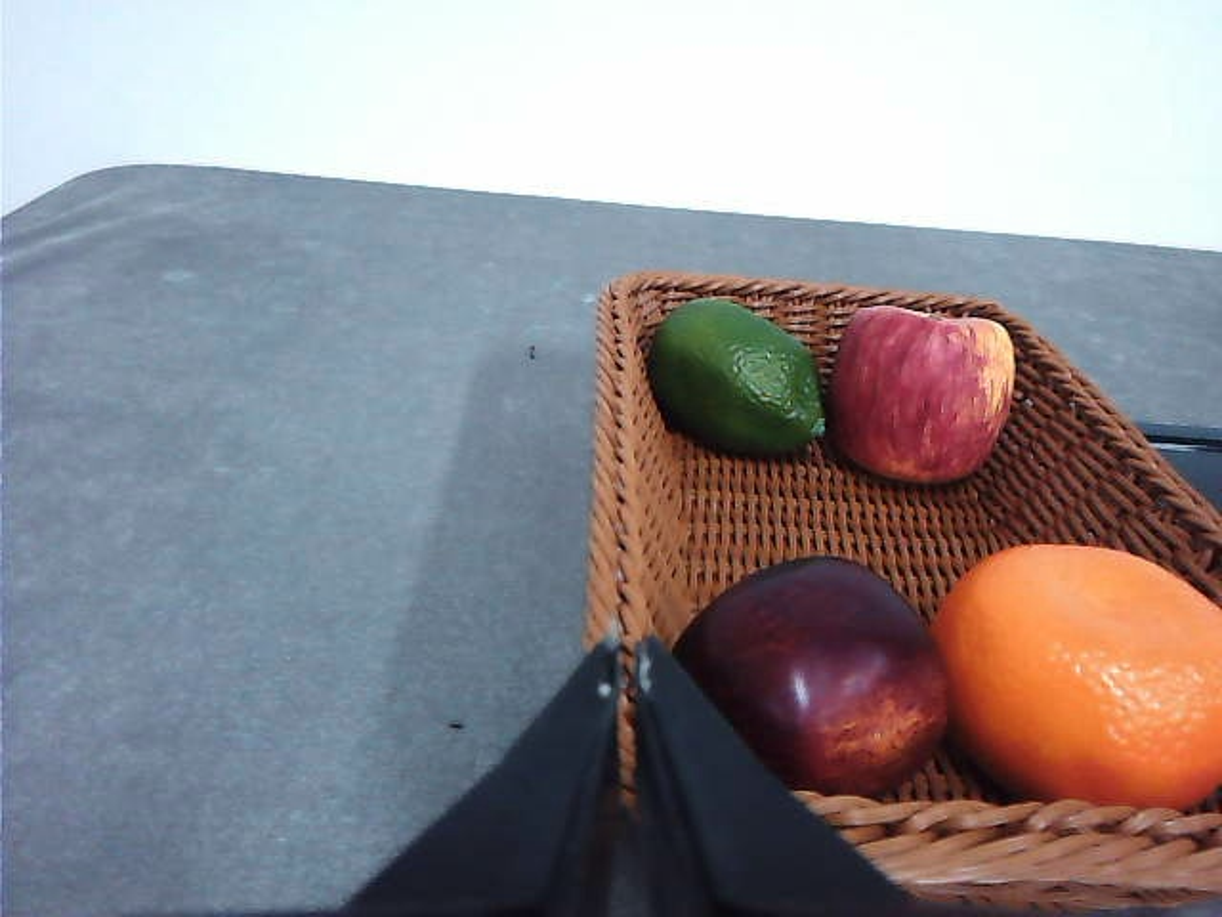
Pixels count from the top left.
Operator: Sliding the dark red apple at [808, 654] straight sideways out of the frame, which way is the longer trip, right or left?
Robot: Left.
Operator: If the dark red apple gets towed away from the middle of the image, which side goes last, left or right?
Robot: Left.
